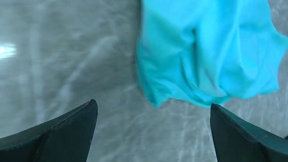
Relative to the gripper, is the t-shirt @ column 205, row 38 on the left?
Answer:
no
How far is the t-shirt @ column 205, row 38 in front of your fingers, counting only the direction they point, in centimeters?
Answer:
12.7 centimeters
